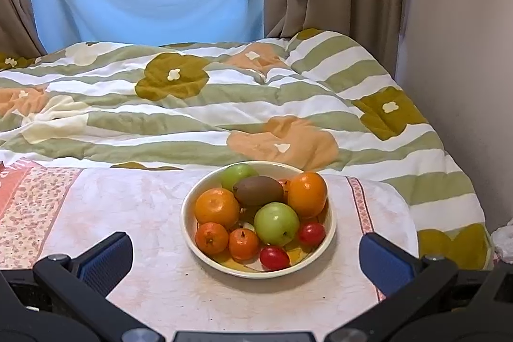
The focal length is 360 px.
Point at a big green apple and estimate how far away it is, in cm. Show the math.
Pixel: (276, 223)
Opposite edges: (256, 214), (296, 234)
Size in the image = √((296 - 256)² + (234 - 214)²) = 45 px
True size ≈ 5.5 cm
Distance = focal length · true size / size in the image = 360 · 5.5 / 45 = 44.0 cm
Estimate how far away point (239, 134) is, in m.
0.947
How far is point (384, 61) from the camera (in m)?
1.508
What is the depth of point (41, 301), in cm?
7.8
